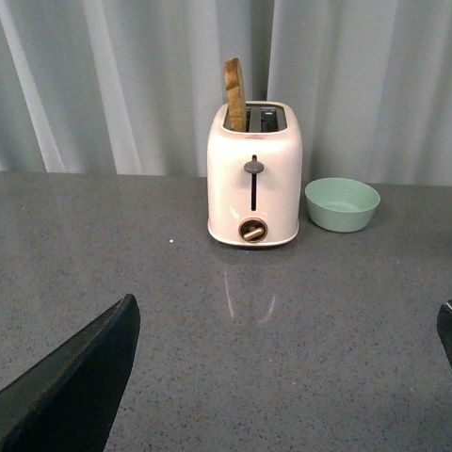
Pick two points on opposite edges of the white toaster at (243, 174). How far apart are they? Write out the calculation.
Physical size: about 12.1 cm
Edge pixels: (207, 174), (300, 174)
Apparent size = 300 - 207 = 93 px
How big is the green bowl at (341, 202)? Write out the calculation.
Physical size: about 11.4 cm
Edge pixels: (308, 205), (377, 205)
Apparent size = 377 - 308 = 69 px
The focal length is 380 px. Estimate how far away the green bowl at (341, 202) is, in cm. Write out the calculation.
Depth = focal length * physical size / apparent size = 380 * 11.4 / 69 = 62.8 cm
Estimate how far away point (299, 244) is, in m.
0.56
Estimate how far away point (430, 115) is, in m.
0.68
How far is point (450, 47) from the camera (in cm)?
62.1
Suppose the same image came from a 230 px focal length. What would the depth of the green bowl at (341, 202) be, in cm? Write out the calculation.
Depth = focal length * physical size / apparent size = 230 * 11.4 / 69 = 38.0 cm
